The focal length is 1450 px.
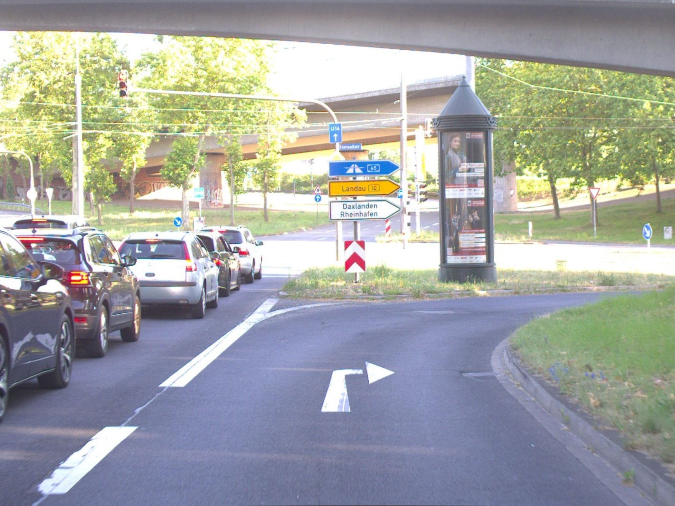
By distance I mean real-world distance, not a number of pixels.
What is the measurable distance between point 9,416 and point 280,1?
20.5 metres

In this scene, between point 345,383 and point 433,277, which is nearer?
point 345,383

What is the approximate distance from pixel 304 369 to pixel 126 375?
1.96 metres

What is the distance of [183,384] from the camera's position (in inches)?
541

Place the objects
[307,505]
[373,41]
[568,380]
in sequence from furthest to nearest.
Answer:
[373,41] → [568,380] → [307,505]

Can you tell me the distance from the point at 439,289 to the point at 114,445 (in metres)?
24.0

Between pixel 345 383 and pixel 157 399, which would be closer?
pixel 157 399

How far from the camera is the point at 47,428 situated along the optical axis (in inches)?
423

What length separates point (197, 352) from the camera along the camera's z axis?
17.5 metres

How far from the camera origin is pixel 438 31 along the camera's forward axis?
29.4 m

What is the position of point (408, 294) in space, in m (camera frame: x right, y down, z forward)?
(1.57, 0.91, 31.89)

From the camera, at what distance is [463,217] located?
123 feet

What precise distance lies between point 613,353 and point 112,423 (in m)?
5.70

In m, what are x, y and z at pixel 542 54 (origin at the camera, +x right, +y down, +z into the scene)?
(4.10, -3.94, 28.80)

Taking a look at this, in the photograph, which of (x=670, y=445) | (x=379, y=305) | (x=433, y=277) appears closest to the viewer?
(x=670, y=445)

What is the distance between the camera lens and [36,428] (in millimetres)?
10684

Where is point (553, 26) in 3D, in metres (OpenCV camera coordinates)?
(4.29, -4.48, 28.68)

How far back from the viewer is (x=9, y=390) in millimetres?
11217

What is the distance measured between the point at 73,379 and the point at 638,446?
6.73 meters

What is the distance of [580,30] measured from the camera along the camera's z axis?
28.5 m

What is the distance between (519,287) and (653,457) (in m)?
27.3

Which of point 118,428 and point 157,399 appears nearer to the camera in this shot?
point 118,428

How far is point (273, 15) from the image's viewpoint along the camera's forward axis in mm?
30350
